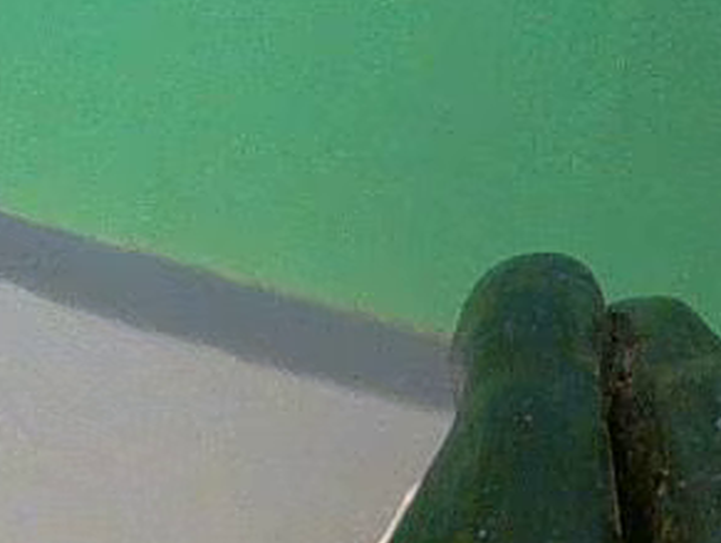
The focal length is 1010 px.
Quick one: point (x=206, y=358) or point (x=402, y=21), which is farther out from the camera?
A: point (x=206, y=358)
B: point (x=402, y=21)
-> A: point (x=206, y=358)
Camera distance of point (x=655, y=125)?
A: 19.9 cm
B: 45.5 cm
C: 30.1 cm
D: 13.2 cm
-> C: 30.1 cm
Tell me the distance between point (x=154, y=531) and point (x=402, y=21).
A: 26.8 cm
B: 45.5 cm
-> A: 26.8 cm
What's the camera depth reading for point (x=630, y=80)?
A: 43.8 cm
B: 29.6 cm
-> B: 29.6 cm
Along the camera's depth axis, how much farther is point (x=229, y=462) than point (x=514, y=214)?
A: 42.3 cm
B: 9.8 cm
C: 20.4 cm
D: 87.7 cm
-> B: 9.8 cm
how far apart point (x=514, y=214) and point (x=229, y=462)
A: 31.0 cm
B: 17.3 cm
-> B: 17.3 cm
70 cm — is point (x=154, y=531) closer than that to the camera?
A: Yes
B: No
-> A: Yes
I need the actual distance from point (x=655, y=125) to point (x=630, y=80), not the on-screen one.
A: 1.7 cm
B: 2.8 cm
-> A: 1.7 cm
